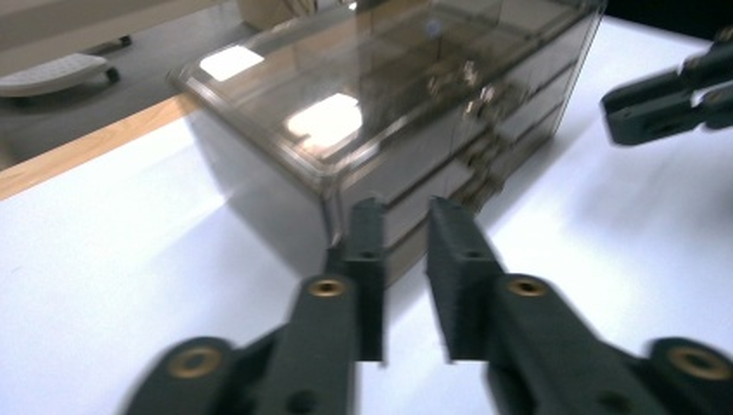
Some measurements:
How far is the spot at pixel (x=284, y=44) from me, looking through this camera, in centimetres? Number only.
22.4
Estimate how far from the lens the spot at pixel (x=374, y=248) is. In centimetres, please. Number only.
8.1
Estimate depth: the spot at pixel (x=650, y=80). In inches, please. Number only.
8.6
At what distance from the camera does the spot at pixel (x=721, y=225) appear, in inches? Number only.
9.6
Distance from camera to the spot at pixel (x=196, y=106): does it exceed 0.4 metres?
No.
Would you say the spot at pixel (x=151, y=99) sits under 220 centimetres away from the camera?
Yes.
